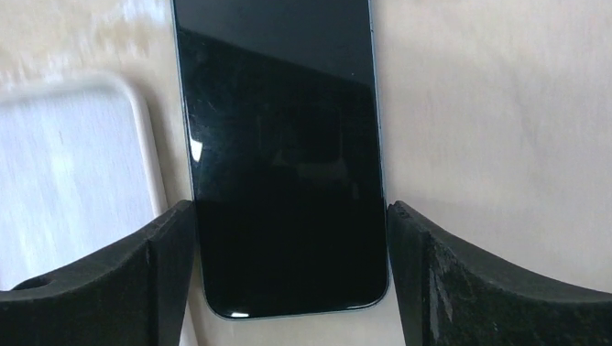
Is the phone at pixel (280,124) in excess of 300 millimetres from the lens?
Nope
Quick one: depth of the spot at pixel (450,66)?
~155 millimetres
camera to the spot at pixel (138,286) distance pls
~91 millimetres
